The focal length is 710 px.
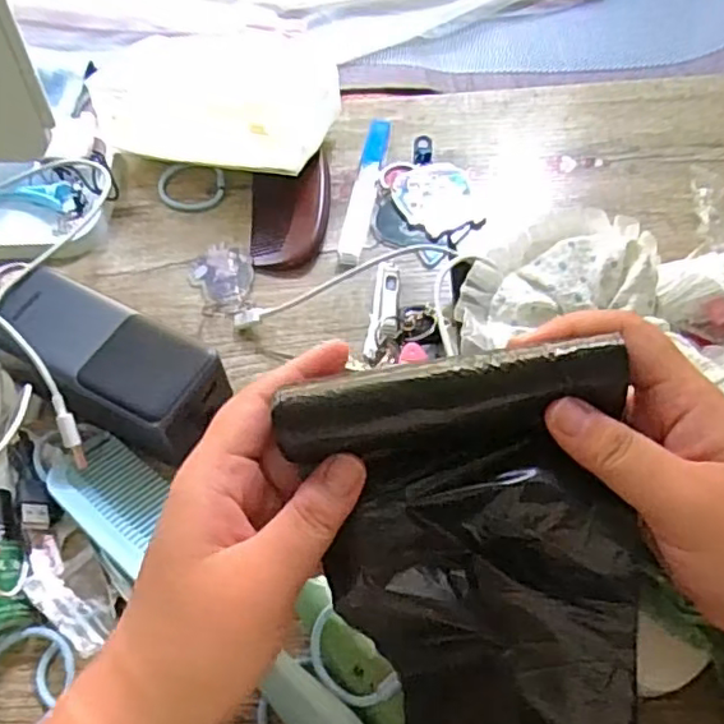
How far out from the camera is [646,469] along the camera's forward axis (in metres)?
0.244

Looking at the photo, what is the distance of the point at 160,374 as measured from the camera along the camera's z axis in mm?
355

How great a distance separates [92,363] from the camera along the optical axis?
0.362 meters

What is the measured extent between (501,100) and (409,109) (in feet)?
0.226

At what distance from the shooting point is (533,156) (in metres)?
0.496

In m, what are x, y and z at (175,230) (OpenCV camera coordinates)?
(-0.124, -0.088, 0.477)

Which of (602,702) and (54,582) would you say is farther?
(54,582)

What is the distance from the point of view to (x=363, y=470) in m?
0.259

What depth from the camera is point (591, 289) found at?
371 millimetres

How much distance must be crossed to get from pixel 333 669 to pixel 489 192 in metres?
0.315

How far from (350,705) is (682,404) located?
0.181m

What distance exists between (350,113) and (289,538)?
0.376 m

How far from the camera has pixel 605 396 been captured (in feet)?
0.849

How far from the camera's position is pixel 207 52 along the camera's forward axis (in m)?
0.491

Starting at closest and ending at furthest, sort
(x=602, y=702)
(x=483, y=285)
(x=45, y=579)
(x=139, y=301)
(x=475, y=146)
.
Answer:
(x=602, y=702), (x=45, y=579), (x=483, y=285), (x=139, y=301), (x=475, y=146)

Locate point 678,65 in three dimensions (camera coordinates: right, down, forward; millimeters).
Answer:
(376, -352, 846)

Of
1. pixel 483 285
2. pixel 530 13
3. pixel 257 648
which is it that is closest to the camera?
pixel 257 648

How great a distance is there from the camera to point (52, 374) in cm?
36.0

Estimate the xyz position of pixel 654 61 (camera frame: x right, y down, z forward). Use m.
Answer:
(0.352, -0.361, 0.857)

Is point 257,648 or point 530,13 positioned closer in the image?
point 257,648

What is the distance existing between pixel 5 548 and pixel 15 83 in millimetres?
242

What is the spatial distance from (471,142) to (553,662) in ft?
1.181

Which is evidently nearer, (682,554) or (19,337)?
(682,554)
